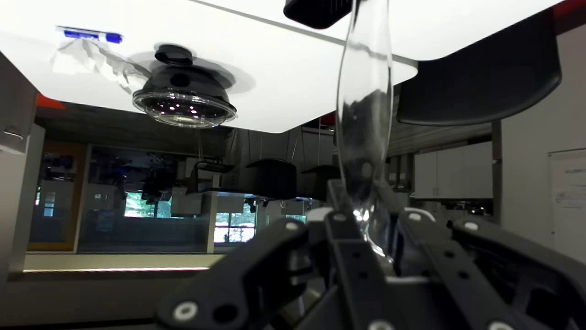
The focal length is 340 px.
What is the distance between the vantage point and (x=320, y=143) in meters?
3.665

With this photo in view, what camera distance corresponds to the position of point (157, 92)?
0.745 metres

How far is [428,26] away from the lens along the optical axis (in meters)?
0.579

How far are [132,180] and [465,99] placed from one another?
560.0 cm

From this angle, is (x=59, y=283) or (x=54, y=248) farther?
(x=54, y=248)

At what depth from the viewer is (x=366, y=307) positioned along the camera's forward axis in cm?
7.5

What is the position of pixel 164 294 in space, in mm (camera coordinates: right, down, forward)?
(-1623, 1586, 4166)

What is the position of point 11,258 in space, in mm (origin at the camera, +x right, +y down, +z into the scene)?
(-3153, 1031, 3739)

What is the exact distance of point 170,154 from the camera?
5.870 meters

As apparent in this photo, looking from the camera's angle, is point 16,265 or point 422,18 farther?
point 16,265

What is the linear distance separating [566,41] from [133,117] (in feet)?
13.157

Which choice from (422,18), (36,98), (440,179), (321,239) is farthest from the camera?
(440,179)

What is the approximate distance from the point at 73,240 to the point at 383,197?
5.936 metres

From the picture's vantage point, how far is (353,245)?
10.2cm

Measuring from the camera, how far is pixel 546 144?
5.914 feet

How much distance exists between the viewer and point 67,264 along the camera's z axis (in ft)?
14.786

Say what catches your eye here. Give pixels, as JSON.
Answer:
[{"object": "clear spoon", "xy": [365, 86]}]

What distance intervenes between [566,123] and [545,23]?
1.173 metres
